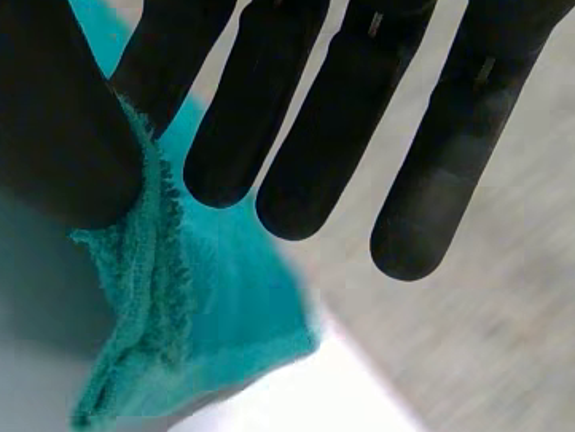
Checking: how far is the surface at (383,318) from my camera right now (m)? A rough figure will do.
around 0.55 m
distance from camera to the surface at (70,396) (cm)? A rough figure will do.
around 26 cm
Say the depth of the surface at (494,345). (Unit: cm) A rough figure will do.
around 53 cm
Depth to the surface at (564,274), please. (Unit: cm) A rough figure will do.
around 51 cm
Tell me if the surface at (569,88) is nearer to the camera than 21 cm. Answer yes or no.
no
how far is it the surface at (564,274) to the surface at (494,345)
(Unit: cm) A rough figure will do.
around 8 cm
